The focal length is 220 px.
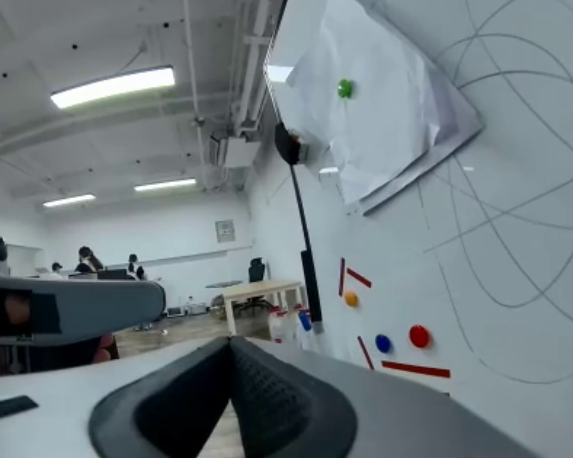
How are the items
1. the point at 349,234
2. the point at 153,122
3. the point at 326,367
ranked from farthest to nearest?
the point at 153,122 → the point at 349,234 → the point at 326,367

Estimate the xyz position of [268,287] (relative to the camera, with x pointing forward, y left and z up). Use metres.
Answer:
(2.900, 0.228, -0.782)

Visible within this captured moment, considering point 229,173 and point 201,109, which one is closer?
point 201,109

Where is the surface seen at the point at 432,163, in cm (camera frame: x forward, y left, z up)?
(22.2, -15.9, 6.8)

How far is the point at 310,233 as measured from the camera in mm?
522

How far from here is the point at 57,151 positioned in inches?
90.81

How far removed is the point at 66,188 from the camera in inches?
125.29

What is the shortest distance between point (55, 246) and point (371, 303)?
6.215m

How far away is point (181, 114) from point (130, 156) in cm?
152.2

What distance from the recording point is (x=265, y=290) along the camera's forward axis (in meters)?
2.767

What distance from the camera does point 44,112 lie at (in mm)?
1667

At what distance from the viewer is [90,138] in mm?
2406

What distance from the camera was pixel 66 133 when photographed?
204.1 cm

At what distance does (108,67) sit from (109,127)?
906 millimetres

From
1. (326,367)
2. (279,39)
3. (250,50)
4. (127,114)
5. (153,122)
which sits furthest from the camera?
(153,122)

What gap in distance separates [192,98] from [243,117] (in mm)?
803

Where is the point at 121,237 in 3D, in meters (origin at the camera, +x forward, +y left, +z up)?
(3.866, 3.525, -0.194)

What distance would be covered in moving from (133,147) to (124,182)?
1008mm

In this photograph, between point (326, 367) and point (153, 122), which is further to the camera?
point (153, 122)

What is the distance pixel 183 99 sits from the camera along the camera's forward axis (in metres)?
2.414

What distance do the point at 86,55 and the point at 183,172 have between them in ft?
9.135

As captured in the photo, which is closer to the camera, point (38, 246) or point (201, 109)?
point (201, 109)

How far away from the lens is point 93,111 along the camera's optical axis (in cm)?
202.3
